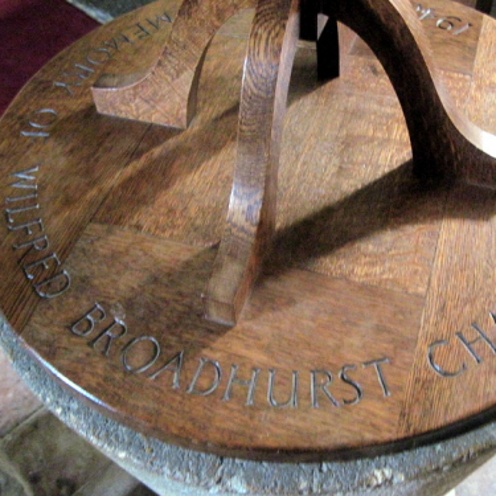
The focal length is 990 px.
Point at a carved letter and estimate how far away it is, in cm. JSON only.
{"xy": [242, 384], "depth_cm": 88.6}
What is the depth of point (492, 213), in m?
1.012
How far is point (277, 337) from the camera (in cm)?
91.6
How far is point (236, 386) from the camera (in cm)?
88.4
